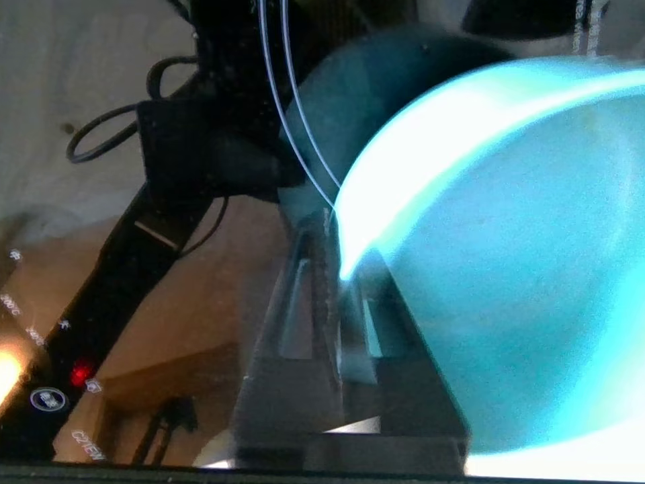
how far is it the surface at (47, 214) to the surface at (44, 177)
12 mm.
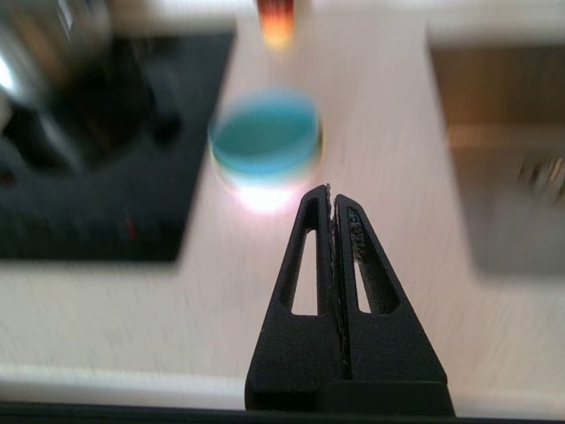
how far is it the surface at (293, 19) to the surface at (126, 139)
311 mm.
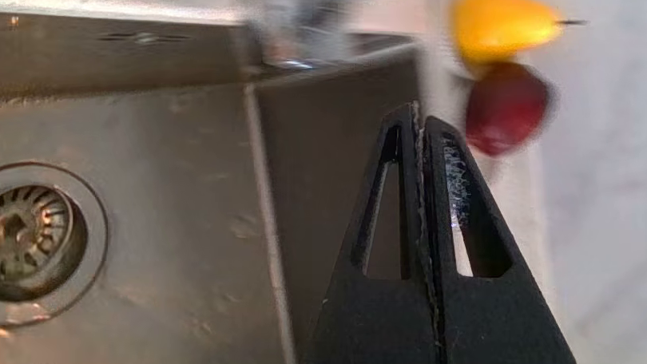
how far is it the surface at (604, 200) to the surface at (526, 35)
184 mm.
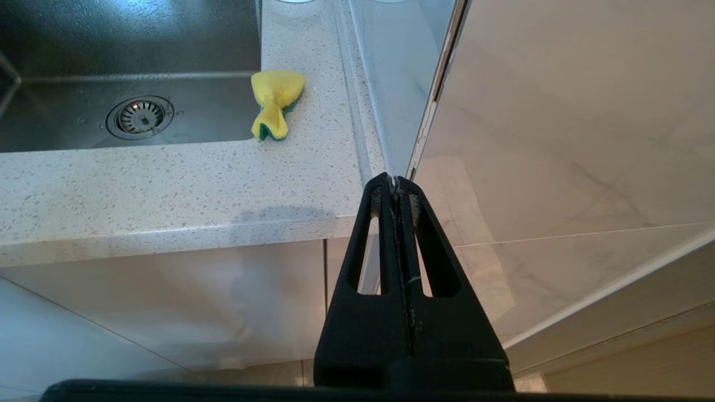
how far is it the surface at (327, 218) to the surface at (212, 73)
541 mm.
